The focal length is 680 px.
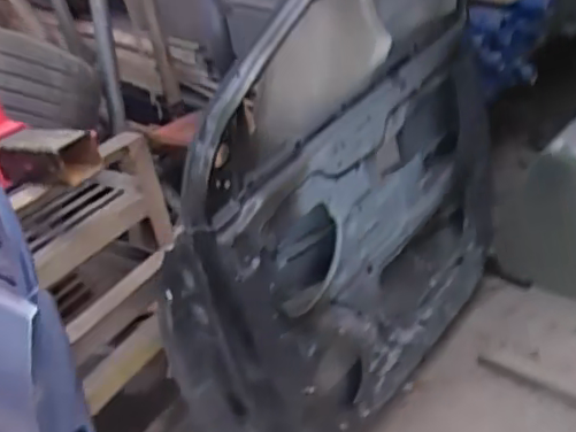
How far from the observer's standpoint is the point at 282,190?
1.175 m

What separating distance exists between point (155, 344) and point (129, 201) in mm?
303

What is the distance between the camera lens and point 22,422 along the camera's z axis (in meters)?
1.120

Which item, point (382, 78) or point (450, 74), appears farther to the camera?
point (450, 74)

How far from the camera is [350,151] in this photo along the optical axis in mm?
1296

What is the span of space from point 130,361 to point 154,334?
0.260 ft

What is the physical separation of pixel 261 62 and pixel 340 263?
444mm

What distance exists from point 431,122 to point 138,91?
3.322ft

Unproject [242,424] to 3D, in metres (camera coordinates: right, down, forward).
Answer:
(-0.080, 0.374, 1.273)

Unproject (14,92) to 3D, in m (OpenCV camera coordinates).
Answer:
(-0.574, -0.263, 1.478)

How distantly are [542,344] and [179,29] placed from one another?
125.2cm

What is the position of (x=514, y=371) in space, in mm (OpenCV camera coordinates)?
(506, 347, 1515)

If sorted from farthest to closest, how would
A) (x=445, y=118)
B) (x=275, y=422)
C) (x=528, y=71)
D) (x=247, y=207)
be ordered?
(x=528, y=71), (x=445, y=118), (x=275, y=422), (x=247, y=207)

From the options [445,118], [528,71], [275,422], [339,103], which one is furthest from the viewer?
[528,71]

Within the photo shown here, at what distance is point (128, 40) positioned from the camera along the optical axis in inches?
81.16

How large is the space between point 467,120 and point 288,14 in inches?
29.75

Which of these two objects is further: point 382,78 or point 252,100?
point 252,100

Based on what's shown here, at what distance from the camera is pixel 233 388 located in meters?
1.232

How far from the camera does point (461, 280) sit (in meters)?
1.655

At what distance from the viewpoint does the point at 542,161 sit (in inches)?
59.82

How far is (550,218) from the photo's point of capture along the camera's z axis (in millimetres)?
1581

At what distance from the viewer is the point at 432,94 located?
151.5cm

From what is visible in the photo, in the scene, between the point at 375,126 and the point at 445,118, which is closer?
the point at 375,126
